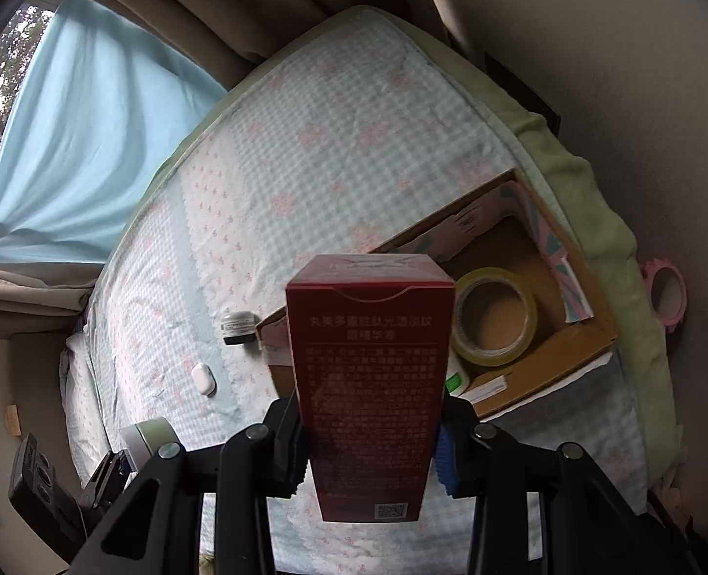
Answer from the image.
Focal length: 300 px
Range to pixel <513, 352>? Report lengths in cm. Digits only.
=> 25
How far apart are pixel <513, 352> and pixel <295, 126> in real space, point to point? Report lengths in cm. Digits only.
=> 47
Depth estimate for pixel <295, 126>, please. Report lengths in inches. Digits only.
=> 18
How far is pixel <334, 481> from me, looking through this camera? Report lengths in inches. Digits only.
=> 4
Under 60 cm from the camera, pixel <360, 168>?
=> yep
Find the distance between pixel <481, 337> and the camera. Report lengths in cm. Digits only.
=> 31
